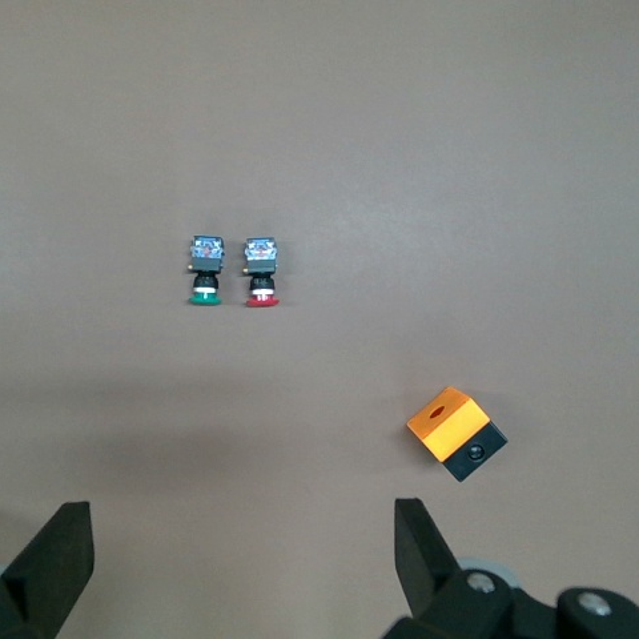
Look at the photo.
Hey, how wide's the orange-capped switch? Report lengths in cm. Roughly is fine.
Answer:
9
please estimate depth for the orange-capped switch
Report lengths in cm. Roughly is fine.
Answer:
56
